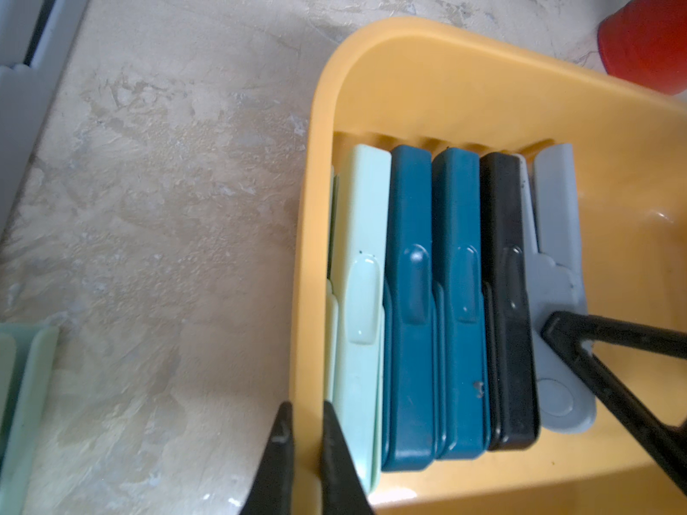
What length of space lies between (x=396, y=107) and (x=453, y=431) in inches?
5.51

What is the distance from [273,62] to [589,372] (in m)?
0.225

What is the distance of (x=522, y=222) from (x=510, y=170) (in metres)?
0.027

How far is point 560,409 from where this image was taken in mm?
155

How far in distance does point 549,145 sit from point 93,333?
0.250 meters

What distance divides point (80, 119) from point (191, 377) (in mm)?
129

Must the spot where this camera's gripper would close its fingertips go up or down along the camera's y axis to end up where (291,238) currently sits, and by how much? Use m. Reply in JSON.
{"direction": "up", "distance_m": 0.058}

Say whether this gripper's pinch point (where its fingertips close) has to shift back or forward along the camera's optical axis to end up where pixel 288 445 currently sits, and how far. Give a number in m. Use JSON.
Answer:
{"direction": "back", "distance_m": 0.021}

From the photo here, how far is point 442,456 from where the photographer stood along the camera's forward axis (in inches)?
5.25

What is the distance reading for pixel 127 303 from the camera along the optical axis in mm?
122

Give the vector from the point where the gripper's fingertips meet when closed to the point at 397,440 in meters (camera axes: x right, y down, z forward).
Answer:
(0.033, 0.022, 0.029)

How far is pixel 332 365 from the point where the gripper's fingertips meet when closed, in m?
0.025

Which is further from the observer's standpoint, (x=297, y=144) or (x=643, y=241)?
(x=643, y=241)

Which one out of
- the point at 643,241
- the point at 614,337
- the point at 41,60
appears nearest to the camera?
the point at 41,60

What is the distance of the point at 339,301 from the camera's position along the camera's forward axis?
124mm

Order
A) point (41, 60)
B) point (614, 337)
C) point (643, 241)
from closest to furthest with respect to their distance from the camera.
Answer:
point (41, 60)
point (614, 337)
point (643, 241)

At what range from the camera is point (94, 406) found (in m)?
0.112

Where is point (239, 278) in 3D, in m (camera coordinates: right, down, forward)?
(-0.053, 0.010, 0.142)

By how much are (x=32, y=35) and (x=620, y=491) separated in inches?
15.11

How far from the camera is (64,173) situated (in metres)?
0.119

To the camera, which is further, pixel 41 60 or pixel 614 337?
pixel 614 337

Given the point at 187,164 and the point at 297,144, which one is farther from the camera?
the point at 297,144

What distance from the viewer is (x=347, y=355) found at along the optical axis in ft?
0.394

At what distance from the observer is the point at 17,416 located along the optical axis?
0.309ft

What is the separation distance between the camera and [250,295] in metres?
0.142

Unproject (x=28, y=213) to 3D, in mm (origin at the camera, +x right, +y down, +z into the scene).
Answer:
(-140, -18, 112)

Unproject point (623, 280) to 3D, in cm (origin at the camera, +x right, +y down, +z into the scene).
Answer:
(19.8, 1.5, 23.1)
